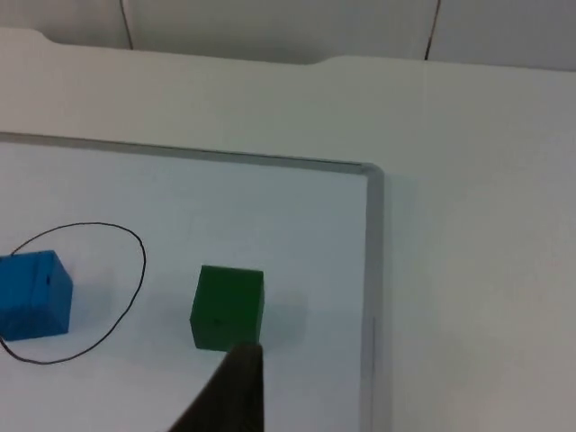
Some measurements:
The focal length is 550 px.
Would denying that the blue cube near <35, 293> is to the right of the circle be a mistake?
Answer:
no
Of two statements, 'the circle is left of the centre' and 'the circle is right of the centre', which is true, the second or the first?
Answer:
the first
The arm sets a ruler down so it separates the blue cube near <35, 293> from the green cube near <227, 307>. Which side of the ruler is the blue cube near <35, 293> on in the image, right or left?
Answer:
left
